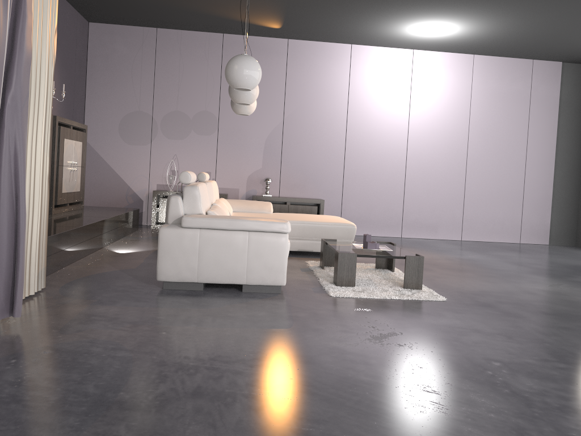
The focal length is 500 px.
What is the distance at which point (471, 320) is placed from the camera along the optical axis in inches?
128

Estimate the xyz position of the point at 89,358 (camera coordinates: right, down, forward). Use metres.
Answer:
(-0.89, 0.73, 2.22)

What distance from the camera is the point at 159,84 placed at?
764 cm

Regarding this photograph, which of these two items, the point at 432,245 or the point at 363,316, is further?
the point at 432,245

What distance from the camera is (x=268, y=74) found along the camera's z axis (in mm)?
7785

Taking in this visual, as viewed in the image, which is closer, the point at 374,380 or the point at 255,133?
the point at 374,380

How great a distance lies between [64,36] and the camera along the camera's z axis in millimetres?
6588

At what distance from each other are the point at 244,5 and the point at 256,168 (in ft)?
8.10

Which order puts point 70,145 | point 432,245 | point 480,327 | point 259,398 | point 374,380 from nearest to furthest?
point 259,398 → point 374,380 → point 480,327 → point 70,145 → point 432,245

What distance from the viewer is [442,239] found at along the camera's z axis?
812 centimetres

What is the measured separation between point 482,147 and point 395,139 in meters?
1.45

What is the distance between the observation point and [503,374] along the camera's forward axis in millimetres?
2315

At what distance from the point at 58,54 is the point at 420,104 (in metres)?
5.29

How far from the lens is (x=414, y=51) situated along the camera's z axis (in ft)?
26.2

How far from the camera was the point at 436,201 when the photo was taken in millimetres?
8094

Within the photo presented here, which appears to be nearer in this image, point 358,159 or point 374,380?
point 374,380

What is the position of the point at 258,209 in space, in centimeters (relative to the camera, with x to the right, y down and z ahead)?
(-39, 19, 605)

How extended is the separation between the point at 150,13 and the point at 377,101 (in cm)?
360

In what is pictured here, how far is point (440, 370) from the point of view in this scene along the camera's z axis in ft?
7.61

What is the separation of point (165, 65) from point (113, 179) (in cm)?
190

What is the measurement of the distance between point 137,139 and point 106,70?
3.68 ft

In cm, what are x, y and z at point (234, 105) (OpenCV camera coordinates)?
(-65, -102, 581)

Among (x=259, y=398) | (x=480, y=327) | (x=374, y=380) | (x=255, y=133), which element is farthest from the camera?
(x=255, y=133)
